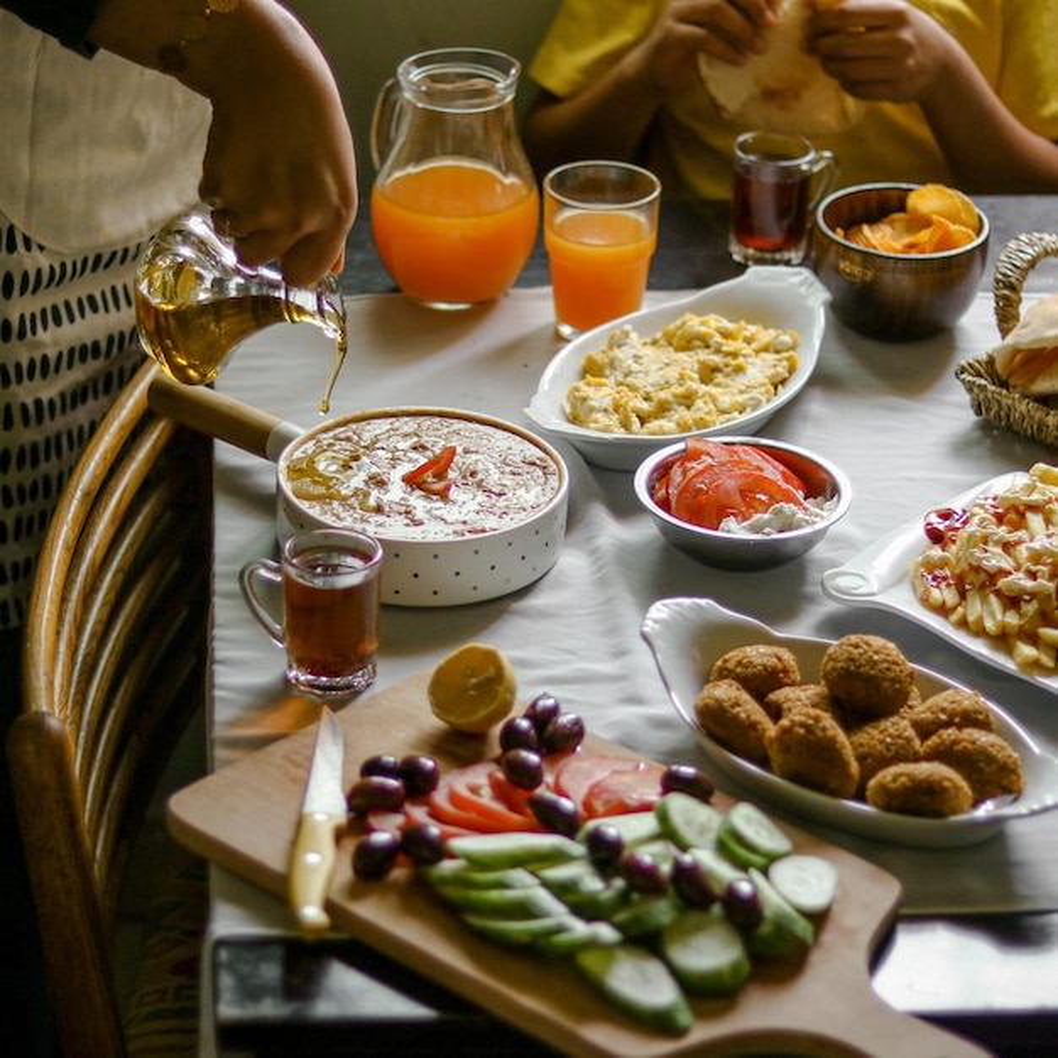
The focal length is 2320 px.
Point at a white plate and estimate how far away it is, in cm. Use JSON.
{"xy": [722, 299], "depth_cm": 179.7}
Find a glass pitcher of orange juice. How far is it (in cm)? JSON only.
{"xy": [452, 179], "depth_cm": 180.9}
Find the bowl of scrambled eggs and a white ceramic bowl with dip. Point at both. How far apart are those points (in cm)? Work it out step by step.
Bowl of scrambled eggs: pixel (685, 367), depth ≈ 167.9 cm
White ceramic bowl with dip: pixel (428, 539), depth ≈ 144.0 cm
Offset in the image plane ≈ 21.5 cm
Depth offset = 167.9 - 144.0 = 23.9 cm
Straight-line distance = sqrt(offset in the image plane^2 + depth offset^2) = sqrt(21.5^2 + 23.9^2) = 32.1 cm
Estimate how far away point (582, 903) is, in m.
1.18
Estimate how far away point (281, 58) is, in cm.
133.5
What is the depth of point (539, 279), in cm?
192.5
